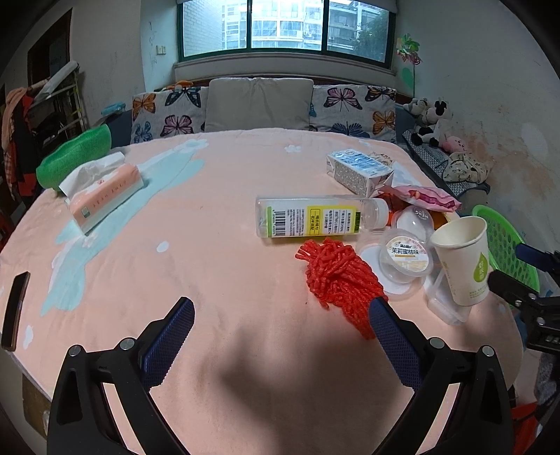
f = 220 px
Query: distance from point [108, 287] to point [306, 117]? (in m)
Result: Best guess: 1.171 m.
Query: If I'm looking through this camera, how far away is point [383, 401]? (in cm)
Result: Around 12.9 cm.
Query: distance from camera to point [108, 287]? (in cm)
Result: I'd say 19.9 cm.
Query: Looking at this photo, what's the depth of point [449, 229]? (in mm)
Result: Somewhere near 188 mm.
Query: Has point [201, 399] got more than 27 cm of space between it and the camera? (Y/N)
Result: N.
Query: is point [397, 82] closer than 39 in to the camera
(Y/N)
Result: N.
